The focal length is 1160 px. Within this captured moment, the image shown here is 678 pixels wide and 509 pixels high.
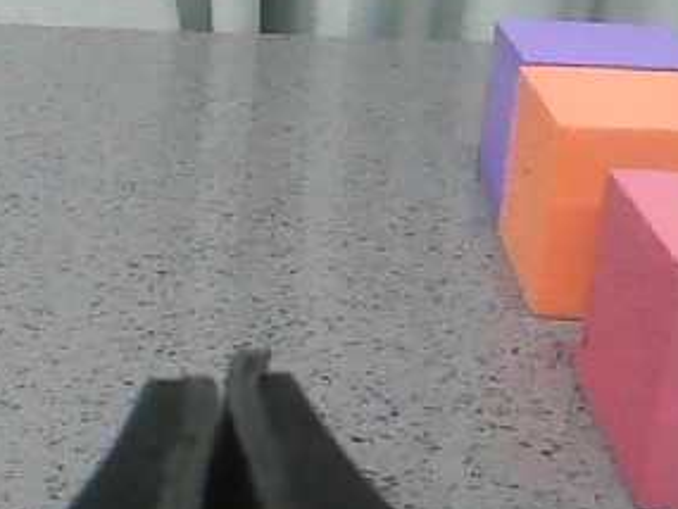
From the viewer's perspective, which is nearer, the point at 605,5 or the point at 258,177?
the point at 258,177

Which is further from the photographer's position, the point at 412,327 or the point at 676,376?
the point at 412,327

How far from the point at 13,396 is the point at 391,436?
94 millimetres

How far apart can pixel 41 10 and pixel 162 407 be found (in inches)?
21.64

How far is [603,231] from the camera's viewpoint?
30.1 centimetres

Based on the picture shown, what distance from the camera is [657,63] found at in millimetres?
397

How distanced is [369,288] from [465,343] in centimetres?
3.9

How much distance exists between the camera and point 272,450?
0.10m

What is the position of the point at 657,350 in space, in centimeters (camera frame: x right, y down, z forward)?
(6.7, 2.0, 26.1)

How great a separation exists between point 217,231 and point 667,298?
6.82 inches

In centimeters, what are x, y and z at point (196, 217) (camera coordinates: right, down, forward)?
(-4.9, -1.3, 40.0)

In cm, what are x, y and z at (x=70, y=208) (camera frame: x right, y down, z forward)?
(-9.3, -1.6, 39.8)

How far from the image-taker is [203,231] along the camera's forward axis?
388 millimetres

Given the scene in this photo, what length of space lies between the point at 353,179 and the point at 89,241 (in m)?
0.11

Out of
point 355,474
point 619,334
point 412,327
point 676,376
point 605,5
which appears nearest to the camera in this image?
point 355,474

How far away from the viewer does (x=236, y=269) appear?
14.34 inches

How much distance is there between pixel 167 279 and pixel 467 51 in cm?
31.6

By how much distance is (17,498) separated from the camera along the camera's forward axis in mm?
253

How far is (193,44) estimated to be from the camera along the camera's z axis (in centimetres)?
60.4

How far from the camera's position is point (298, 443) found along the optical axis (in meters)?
0.10

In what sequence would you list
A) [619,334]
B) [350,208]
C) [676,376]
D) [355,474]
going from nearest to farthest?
[355,474] → [676,376] → [619,334] → [350,208]

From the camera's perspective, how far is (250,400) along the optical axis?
0.370ft

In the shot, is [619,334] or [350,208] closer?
[619,334]
